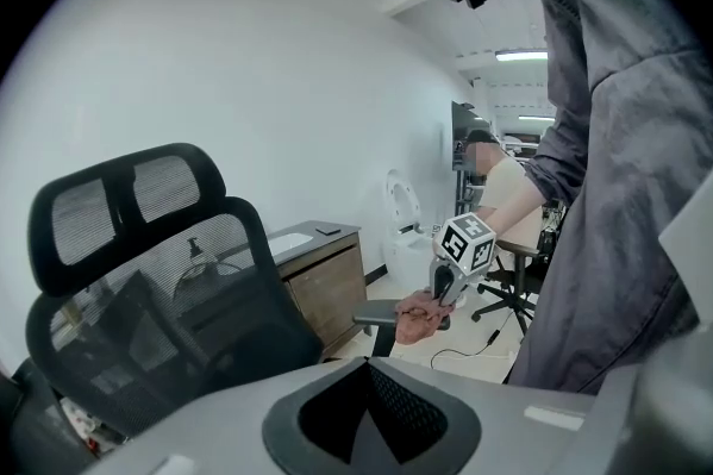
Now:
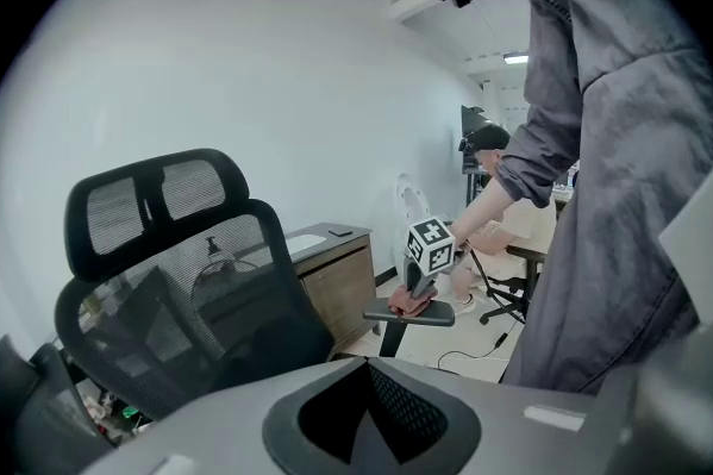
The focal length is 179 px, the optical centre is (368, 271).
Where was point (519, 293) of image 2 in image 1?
[510, 289]
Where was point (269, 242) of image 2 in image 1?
[251, 243]
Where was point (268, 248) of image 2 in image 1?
[249, 249]
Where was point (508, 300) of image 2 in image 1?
[499, 296]
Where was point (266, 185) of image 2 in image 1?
[246, 183]
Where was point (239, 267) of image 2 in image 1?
[222, 269]
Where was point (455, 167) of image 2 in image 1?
[445, 163]
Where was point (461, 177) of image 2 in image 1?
[451, 174]
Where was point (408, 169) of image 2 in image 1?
[398, 166]
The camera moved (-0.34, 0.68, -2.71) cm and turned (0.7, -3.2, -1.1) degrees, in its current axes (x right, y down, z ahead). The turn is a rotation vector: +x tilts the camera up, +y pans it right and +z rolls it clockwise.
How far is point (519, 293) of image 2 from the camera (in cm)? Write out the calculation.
Match in image 1: (510, 289)
Lens distortion: too large to triangulate
Depth ≈ 112.7 cm
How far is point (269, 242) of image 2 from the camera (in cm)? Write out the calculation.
Match in image 1: (251, 243)
Lens distortion: too large to triangulate
Depth ≈ 43.3 cm
